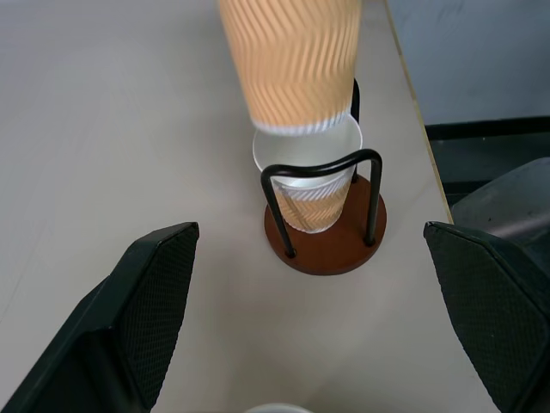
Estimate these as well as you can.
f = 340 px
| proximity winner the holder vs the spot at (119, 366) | the spot at (119, 366) |
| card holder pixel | not in view |
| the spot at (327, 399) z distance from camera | 22.8 centimeters |
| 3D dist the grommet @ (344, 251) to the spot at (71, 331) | not visible |
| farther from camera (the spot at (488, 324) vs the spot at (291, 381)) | the spot at (291, 381) |
